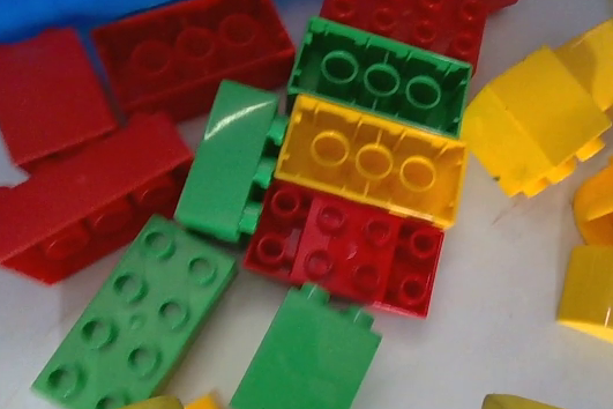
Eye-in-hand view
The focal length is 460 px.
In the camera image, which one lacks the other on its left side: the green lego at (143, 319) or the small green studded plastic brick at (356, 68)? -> The green lego.
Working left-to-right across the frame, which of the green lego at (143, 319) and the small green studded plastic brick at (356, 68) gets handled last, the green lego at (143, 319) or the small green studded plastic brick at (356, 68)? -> The small green studded plastic brick.
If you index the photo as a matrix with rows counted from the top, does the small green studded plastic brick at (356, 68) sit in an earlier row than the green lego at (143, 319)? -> Yes.
